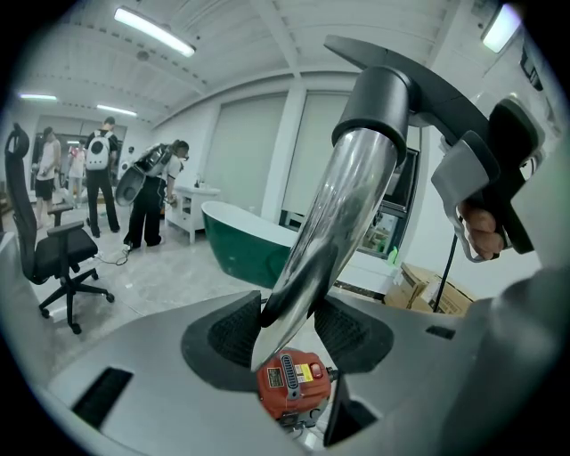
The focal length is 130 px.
Prompt: Let me know how far beyond the surface at (302, 106) the surface at (241, 144) sits along the viewing direction. Measure in metres.
Response: About 0.41 metres further away.

Prompt: Guess how far the surface at (211, 193) is from the lens. Measure in metres.
Response: 1.81 metres, roughly.

Prompt: Say how much deeper the surface at (175, 133) sits than the surface at (306, 183). Measure in metres.
Response: The surface at (175, 133) sits 0.63 metres further back.

Prompt: Depth to the surface at (282, 215), please. Measure in metres.
Response: It's roughly 2.08 metres from the lens.

Prompt: Length of the straight line joining the surface at (241, 144) and the surface at (306, 183) (metres)?
Response: Somewhere around 1.27 metres.

Prompt: Let me know the depth of the surface at (223, 166). Measure in metres.
Response: 2.06 metres or so.

